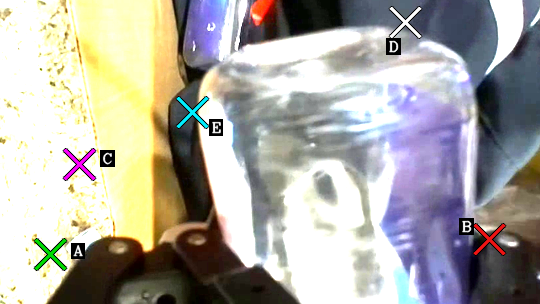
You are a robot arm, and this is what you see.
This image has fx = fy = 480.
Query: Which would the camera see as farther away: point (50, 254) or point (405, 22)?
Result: Point (50, 254)
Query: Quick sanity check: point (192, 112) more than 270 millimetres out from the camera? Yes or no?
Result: Yes
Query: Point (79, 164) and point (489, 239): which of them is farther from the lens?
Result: Point (79, 164)
